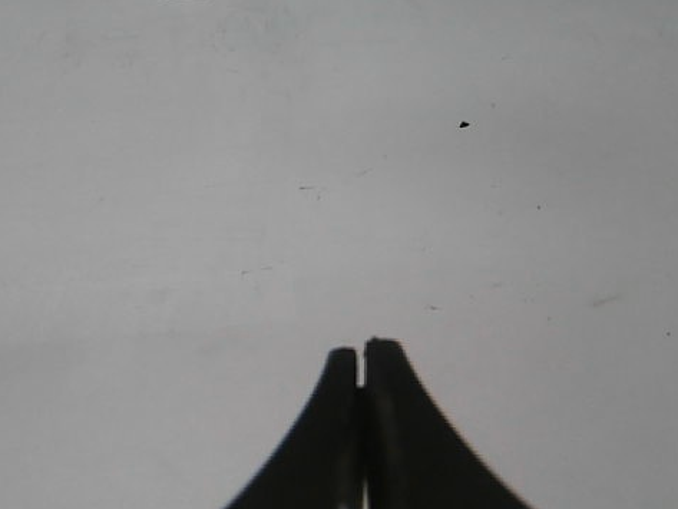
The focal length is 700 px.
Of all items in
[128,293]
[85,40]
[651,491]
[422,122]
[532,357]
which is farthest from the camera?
[85,40]

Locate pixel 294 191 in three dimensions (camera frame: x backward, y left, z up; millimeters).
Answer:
(-378, 24, 34)

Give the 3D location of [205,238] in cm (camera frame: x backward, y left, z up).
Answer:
(-36.9, 6.9, 0.8)

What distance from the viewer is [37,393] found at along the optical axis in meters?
0.338

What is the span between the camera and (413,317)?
0.345 meters

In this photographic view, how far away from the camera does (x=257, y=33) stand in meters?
0.427

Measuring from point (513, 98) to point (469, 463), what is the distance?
348 millimetres

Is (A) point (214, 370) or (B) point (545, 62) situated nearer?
(A) point (214, 370)

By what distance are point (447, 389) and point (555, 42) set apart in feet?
0.729

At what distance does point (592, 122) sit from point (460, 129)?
0.074 m

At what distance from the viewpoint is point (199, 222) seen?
1.224ft

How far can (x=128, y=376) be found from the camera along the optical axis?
34.0cm

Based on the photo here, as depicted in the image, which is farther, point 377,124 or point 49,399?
point 377,124

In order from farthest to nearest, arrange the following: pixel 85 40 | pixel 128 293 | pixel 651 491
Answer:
pixel 85 40 → pixel 128 293 → pixel 651 491

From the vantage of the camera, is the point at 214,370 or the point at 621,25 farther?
the point at 621,25

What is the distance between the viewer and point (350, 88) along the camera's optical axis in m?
0.406

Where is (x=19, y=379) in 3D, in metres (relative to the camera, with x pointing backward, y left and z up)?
(-0.342, 0.149, -0.058)

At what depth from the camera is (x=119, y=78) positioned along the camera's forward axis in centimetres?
41.7

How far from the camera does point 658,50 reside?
0.408 m

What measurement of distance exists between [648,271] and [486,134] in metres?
0.111

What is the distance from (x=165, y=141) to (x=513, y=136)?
195 mm

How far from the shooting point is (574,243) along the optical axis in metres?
0.358

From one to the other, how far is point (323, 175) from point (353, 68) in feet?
0.249
